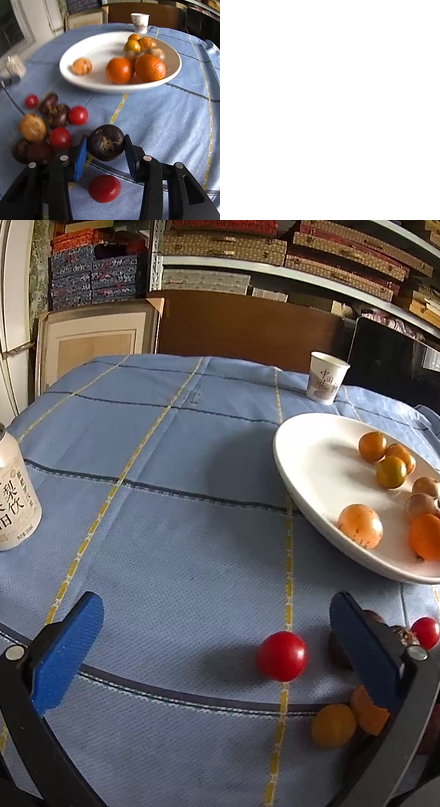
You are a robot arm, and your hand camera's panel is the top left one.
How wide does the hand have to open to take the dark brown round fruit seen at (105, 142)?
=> 40 millimeters
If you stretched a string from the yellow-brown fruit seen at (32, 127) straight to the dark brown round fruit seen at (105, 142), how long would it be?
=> 103 millimeters
